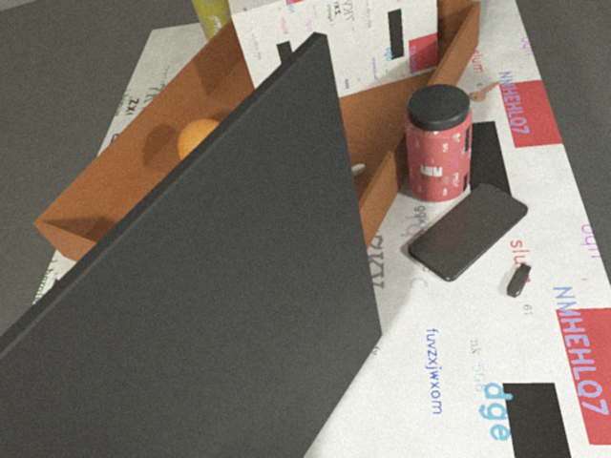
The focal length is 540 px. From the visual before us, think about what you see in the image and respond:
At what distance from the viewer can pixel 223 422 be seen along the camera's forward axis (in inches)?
12.41

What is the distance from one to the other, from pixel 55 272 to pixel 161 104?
0.298 meters

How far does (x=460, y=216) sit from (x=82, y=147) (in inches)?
82.12

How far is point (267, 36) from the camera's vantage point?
30.07 inches

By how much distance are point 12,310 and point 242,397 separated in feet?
5.961

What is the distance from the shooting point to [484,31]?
2.961 ft

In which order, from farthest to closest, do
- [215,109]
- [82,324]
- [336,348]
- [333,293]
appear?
[215,109] → [336,348] → [333,293] → [82,324]

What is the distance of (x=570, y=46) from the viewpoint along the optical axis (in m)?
2.145

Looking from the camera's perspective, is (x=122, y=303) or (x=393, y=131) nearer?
(x=122, y=303)

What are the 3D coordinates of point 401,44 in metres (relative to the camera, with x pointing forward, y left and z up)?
(0.814, -0.144, 0.277)

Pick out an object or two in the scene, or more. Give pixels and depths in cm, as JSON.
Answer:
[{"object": "jar", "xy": [438, 142], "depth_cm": 61.0}, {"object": "plug", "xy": [518, 281], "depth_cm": 59.2}, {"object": "phone", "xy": [467, 232], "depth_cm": 64.8}]

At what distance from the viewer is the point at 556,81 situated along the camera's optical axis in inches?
80.07

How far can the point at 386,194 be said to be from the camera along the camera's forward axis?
677mm

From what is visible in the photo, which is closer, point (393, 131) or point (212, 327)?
point (212, 327)

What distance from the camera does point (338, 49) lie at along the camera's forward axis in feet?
2.623

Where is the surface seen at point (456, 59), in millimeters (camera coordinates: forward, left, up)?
(796, -222, 249)

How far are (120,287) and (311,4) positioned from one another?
24.76 inches

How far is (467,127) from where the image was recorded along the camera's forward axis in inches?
23.98
